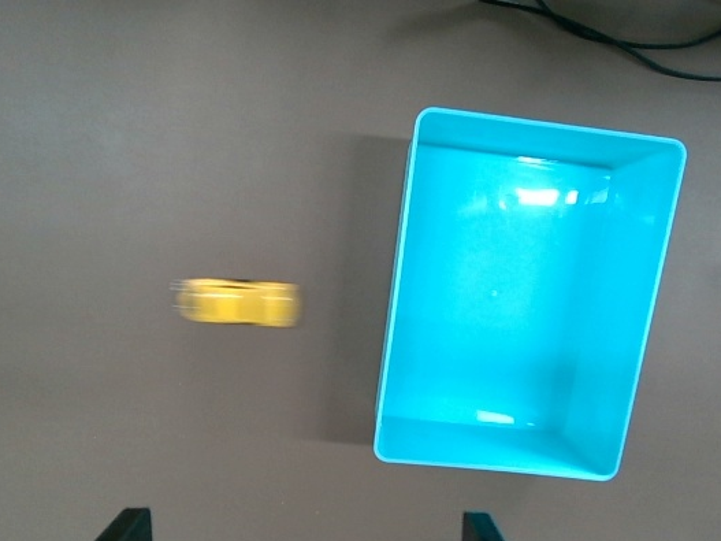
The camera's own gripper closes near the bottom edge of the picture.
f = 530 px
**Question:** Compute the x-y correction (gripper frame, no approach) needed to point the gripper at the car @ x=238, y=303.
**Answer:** left by 9.6 centimetres / up by 4.3 centimetres

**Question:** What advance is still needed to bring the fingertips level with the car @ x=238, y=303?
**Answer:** 38.8 centimetres

